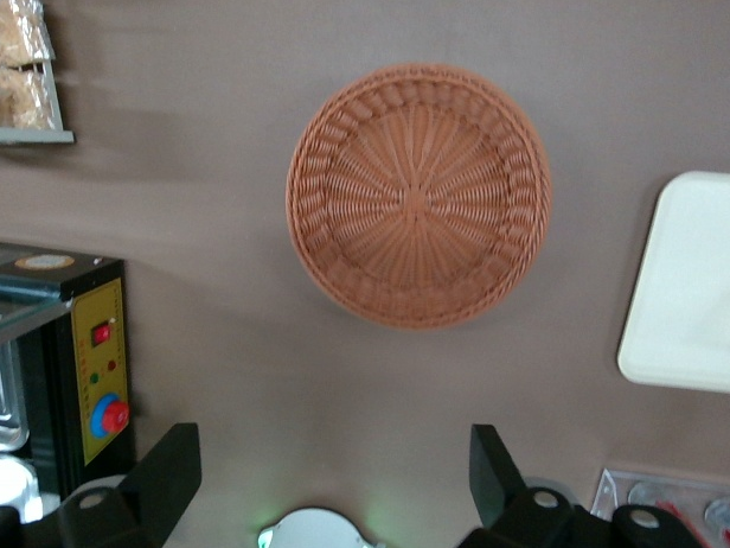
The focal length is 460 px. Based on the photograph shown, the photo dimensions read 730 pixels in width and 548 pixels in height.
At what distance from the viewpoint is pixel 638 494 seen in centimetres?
62.8

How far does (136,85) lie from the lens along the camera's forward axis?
1.857 feet

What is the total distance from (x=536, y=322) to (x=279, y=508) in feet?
1.605

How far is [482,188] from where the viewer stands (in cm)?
53.8

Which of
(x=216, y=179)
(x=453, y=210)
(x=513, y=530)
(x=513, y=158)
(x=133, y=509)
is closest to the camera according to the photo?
(x=513, y=530)

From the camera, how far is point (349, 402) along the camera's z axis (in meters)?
0.652

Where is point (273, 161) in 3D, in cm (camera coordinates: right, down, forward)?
(-11.3, -13.8, 57.2)

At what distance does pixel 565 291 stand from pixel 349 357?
297mm

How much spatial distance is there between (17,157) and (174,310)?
0.279 meters

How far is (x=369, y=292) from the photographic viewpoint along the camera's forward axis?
22.53 inches

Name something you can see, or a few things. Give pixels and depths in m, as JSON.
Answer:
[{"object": "reddish-brown wicker basket", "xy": [417, 195], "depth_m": 0.548}, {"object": "tray", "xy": [690, 291], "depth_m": 0.554}, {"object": "red button", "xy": [116, 416], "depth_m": 0.624}]

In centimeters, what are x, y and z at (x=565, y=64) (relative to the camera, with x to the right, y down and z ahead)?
(22.2, -23.1, 50.6)

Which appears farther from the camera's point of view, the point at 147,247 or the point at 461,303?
the point at 147,247

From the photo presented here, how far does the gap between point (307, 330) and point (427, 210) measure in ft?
0.753

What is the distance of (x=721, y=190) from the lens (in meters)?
0.520

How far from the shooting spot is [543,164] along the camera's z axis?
0.481 metres

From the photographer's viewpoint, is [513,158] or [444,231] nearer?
[513,158]

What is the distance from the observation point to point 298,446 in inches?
26.85
